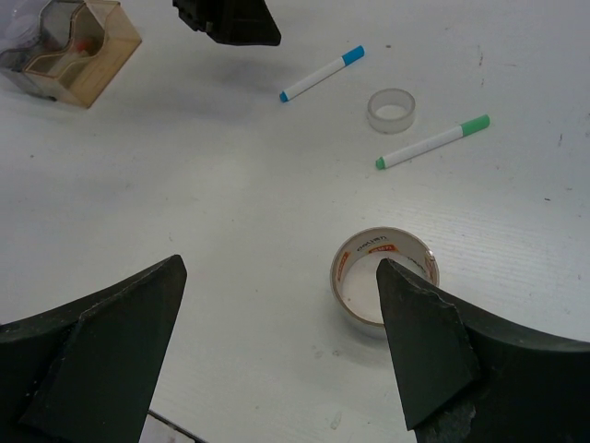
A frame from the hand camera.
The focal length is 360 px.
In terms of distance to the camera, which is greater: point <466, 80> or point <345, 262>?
Point <466, 80>
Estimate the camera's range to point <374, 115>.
Approximately 390 mm
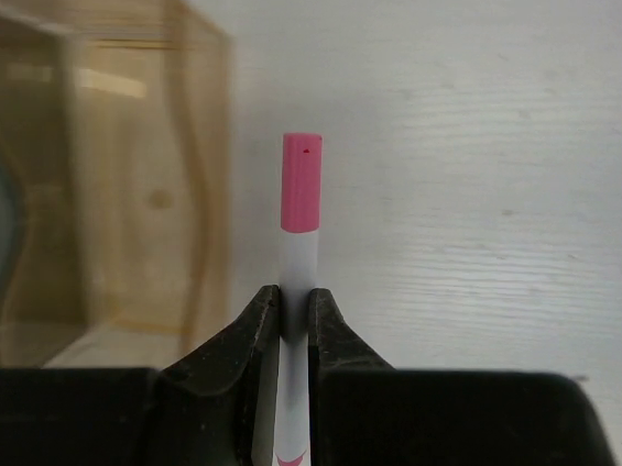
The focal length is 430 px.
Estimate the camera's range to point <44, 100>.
Approximately 204 mm
